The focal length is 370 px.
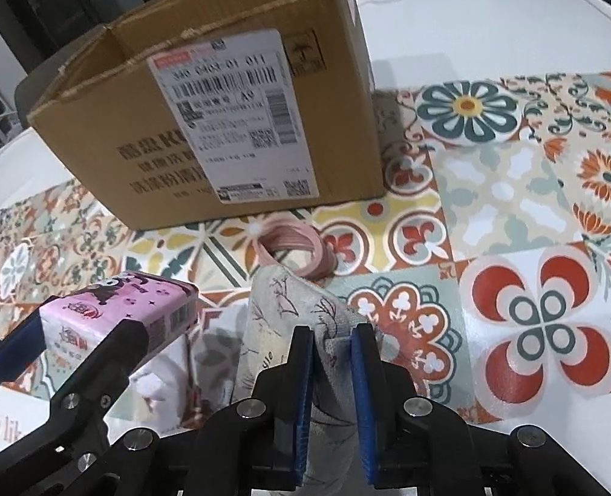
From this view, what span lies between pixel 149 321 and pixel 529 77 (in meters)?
0.36

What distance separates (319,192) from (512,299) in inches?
5.56

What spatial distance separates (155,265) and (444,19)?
16.90 inches

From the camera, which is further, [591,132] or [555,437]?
[591,132]

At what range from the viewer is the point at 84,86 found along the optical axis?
0.18 meters

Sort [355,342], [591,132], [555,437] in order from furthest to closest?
[591,132]
[555,437]
[355,342]

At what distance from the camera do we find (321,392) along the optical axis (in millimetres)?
121

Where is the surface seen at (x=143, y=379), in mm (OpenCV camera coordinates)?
(-112, 90, 229)

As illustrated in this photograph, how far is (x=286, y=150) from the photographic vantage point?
21.8 cm

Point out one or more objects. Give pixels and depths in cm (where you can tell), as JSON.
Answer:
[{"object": "fabric pouch", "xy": [290, 311], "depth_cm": 14.4}, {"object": "tablecloth", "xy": [598, 233], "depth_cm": 18.5}, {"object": "hair ties", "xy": [298, 241]}, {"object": "tissue pack", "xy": [127, 311], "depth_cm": 14.5}, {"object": "cardboard box", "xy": [228, 123], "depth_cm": 20.1}]

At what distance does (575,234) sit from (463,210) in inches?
3.07

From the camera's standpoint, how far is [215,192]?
25.7 cm

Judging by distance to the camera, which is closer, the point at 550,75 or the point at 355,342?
the point at 355,342

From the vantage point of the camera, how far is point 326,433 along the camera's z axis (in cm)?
11.6

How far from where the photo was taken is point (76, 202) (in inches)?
15.48

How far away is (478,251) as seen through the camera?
20.9 cm

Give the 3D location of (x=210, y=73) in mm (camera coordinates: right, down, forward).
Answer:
(-50, -89, 172)

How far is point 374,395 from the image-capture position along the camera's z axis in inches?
3.30
